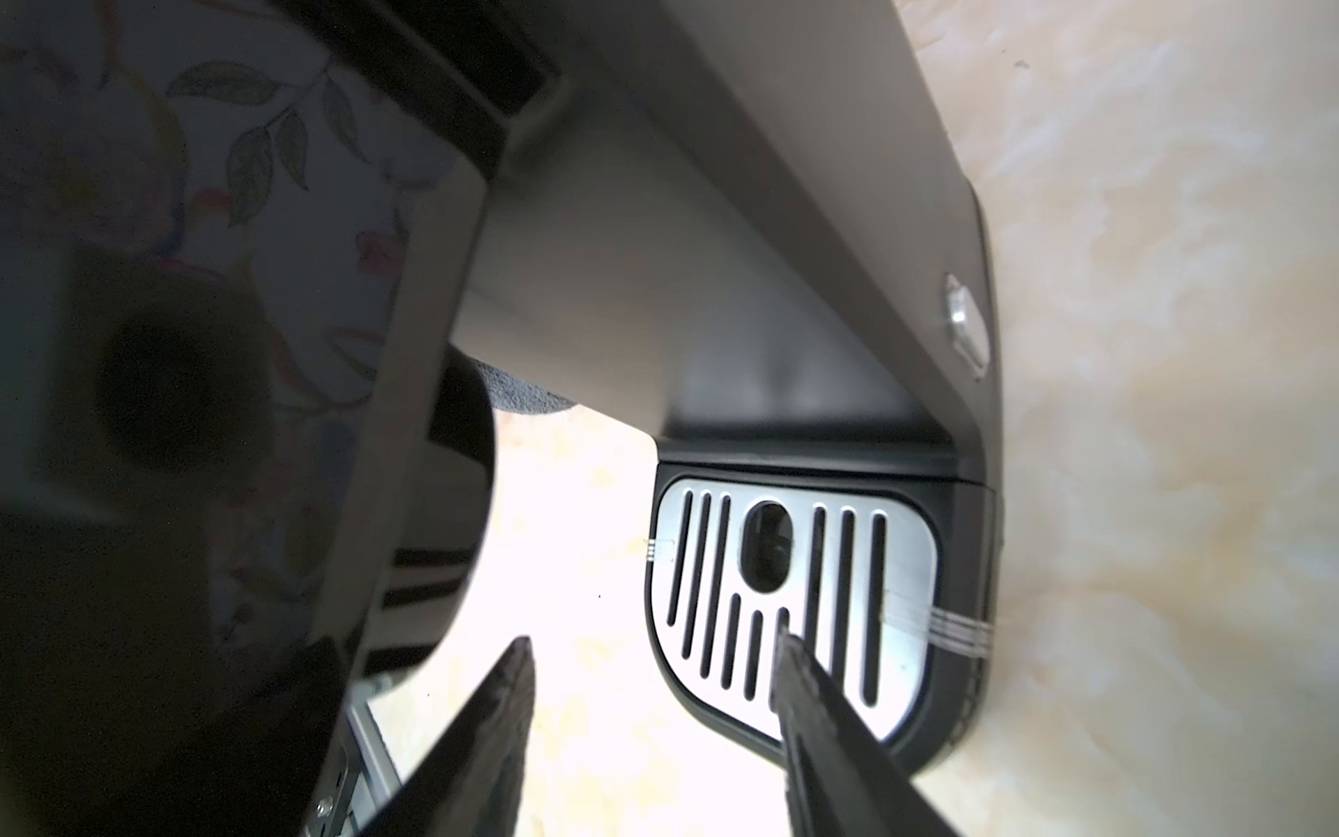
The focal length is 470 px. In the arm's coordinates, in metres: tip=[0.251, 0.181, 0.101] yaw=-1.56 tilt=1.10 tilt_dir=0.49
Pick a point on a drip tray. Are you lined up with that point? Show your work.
Drip tray: at (855, 581)
Spot straight below the gripper: (841, 659)
Offset right in the picture ≈ 0.016 m
Offset up in the picture ≈ 0.021 m
Picture right, in the arm's axes = (cos(yaw), sin(yaw)) = (cos(-1.56), sin(-1.56)) = (0.011, -1.000)
Picture up, in the arm's axes = (-sin(yaw), cos(yaw)) = (1.000, 0.011)
Move = offset right × picture right + offset up × picture up = 0.016 × (0.011, -1.000) + 0.021 × (1.000, 0.011) = (0.021, -0.016) m
Target = tip + move = (0.251, 0.181) + (0.021, -0.016) = (0.272, 0.165) m
Length of the move = √(0.021² + (-0.016)²) = 0.026 m
Lined up (within 0.02 m)? 0.026 ≥ 0.02, so no
